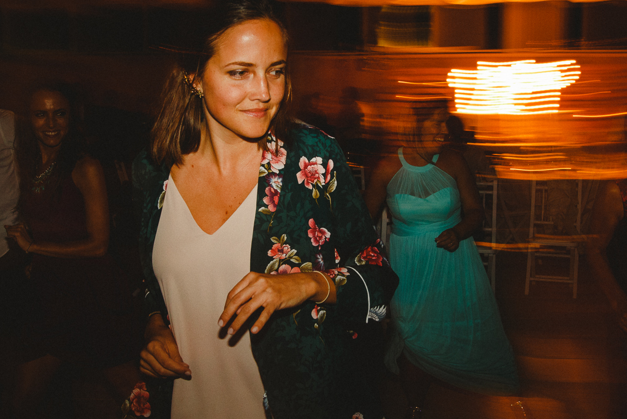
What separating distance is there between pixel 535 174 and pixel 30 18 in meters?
6.13

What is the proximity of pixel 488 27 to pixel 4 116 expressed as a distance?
4242 millimetres

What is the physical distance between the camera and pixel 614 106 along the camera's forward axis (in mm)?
6392

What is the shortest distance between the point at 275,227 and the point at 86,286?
1512mm

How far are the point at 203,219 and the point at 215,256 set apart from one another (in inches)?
4.4

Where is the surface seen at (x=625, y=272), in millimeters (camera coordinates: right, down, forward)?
(1402, 280, 2224)

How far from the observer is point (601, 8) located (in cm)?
480

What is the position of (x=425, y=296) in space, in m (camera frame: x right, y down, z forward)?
(0.71, 0.55, 3.17)

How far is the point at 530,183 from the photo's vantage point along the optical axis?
6.46 meters

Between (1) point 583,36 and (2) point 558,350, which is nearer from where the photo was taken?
(2) point 558,350

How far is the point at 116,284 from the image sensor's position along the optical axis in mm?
2424

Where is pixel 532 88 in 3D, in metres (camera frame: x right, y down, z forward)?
(2.65, -1.47, 5.95)

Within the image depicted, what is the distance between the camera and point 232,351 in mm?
1288

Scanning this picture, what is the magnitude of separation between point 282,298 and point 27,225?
73.3 inches

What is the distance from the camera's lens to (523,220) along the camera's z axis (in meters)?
6.59

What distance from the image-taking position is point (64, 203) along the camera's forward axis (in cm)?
235

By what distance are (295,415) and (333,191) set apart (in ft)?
1.83

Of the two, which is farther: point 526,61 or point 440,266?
point 526,61

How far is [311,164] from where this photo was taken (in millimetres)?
1294

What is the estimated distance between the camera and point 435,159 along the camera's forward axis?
310 centimetres

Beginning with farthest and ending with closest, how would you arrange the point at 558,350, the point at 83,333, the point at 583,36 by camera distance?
1. the point at 583,36
2. the point at 558,350
3. the point at 83,333

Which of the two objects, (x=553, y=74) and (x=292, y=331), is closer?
(x=292, y=331)

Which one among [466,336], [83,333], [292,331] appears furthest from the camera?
[466,336]
